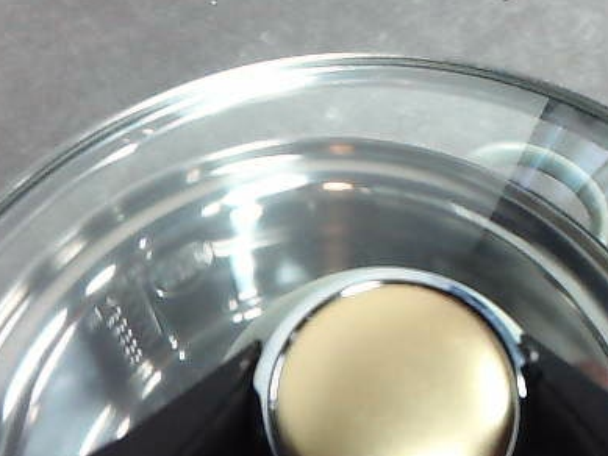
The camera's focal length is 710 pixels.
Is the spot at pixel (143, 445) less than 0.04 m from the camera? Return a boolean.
False
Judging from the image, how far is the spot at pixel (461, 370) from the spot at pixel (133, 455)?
0.048 m.
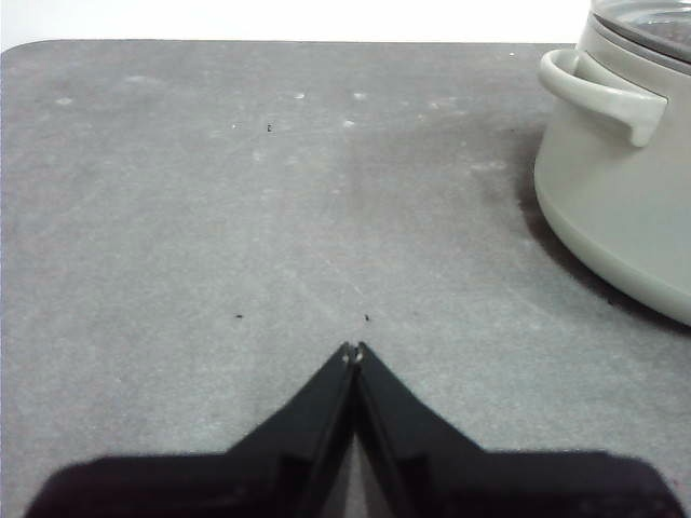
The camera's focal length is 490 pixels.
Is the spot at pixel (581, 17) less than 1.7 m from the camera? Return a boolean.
True
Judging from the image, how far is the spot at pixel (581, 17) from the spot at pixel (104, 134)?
0.643 m.
